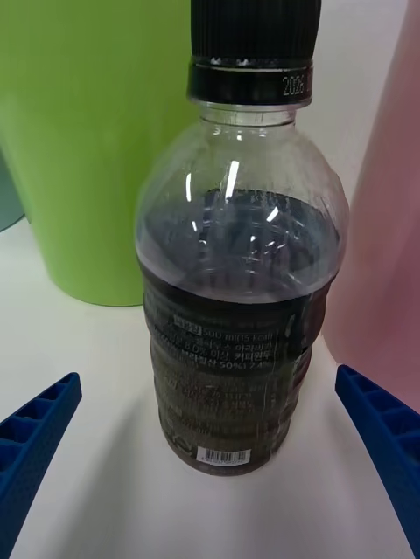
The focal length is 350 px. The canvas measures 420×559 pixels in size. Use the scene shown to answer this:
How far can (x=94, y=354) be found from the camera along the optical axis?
0.730ft

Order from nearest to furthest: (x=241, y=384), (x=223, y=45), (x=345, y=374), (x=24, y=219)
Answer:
(x=223, y=45)
(x=241, y=384)
(x=345, y=374)
(x=24, y=219)

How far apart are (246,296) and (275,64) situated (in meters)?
0.054

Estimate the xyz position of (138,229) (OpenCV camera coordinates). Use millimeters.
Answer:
(-20, -16, 103)

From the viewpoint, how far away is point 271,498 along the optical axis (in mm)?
159

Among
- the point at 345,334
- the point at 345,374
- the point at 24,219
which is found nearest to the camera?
the point at 345,374

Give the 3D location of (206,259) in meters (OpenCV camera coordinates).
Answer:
(0.000, -0.006, 0.088)

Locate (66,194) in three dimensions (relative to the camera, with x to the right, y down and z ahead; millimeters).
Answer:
(-79, -50, 193)

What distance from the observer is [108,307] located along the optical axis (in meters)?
0.255

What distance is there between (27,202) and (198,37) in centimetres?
17.4

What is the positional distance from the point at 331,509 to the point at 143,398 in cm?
10.9

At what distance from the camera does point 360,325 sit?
0.193 metres

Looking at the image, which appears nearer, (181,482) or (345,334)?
(181,482)

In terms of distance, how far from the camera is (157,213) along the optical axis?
0.094m

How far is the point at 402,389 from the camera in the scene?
0.591 feet

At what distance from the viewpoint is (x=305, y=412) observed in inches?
7.58

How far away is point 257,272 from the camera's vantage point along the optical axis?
3.45 inches

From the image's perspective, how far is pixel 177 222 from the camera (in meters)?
0.090

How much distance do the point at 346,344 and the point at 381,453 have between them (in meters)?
0.112

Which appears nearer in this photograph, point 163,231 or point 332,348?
point 163,231

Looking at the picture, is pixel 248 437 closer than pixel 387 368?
Yes

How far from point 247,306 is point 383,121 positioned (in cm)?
12.3
